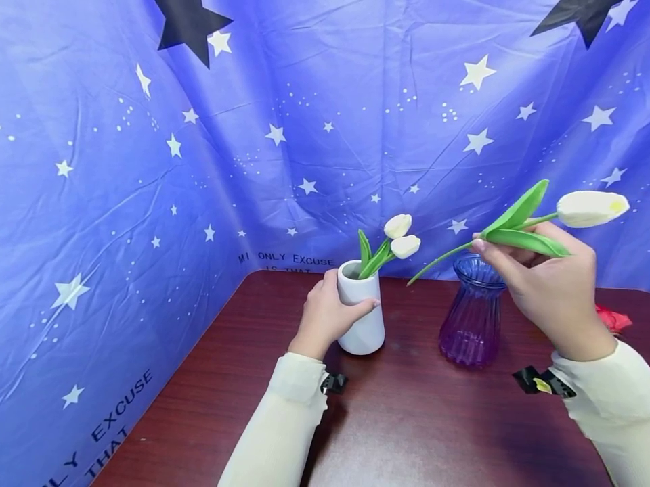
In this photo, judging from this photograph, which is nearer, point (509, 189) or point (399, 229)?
point (399, 229)

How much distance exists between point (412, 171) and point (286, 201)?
0.966 ft

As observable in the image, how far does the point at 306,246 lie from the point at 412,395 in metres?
0.44

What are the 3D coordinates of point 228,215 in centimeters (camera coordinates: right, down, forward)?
(-22.9, -7.5, 77.4)

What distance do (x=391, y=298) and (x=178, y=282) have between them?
46.0cm

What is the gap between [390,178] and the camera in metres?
0.63

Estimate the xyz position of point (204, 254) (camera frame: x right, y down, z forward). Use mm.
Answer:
(-255, 26, 691)

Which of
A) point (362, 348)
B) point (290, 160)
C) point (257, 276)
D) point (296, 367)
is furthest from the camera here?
point (257, 276)

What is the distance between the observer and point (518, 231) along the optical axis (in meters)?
0.29

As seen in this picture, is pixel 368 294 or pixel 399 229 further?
pixel 368 294

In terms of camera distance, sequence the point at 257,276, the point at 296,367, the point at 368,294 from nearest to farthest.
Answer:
the point at 296,367
the point at 368,294
the point at 257,276

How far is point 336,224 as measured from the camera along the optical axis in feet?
2.44

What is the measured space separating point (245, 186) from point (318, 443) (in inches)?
22.29

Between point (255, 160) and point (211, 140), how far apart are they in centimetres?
9.5

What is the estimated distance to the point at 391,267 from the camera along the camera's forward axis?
2.572ft

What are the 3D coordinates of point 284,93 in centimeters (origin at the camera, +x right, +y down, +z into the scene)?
(-7.4, -30.7, 59.0)

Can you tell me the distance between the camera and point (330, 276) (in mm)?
535

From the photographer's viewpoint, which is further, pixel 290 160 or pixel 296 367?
pixel 290 160

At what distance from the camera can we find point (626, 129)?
1.732 ft

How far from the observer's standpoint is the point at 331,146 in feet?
2.05

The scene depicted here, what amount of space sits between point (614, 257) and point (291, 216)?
29.72 inches

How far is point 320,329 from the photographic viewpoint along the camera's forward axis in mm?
459

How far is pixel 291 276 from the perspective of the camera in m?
0.88
